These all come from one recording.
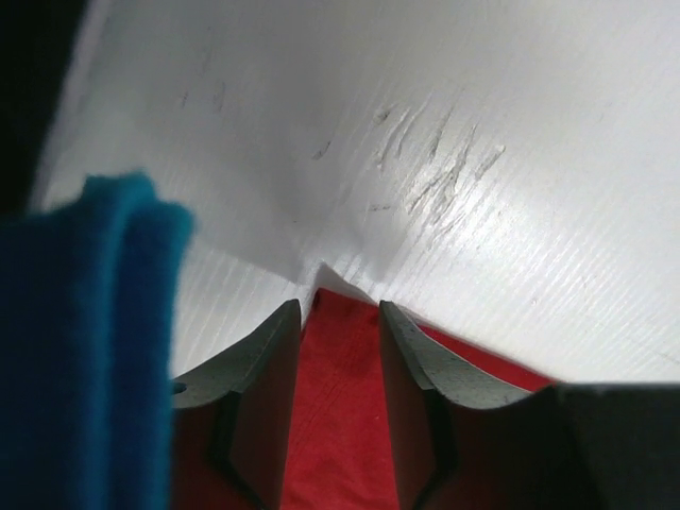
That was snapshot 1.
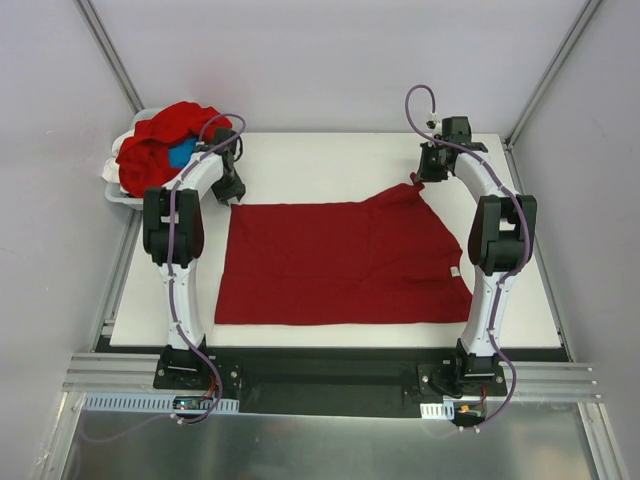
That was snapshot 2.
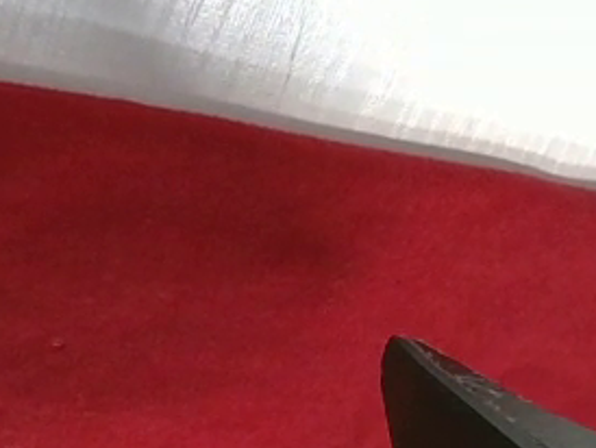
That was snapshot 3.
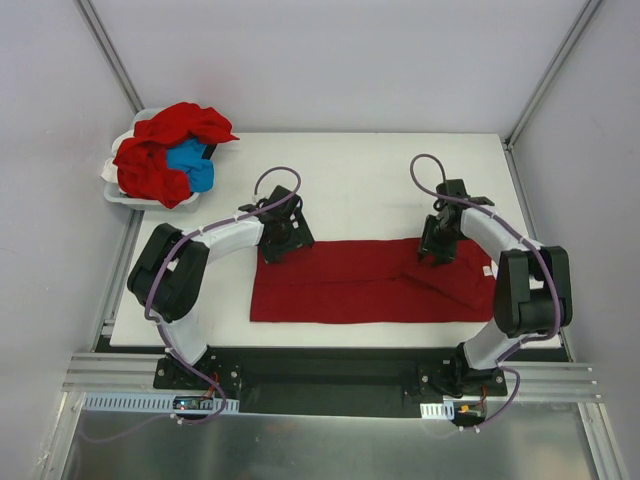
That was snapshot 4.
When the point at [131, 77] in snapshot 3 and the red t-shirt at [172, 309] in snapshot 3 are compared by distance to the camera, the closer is the point at [131, 77] in snapshot 3.
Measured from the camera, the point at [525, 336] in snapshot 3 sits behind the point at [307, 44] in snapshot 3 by 6.0 cm.
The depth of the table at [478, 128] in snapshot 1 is 13.6 cm.
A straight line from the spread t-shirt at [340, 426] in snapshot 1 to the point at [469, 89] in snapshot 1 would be 15.3 cm long.
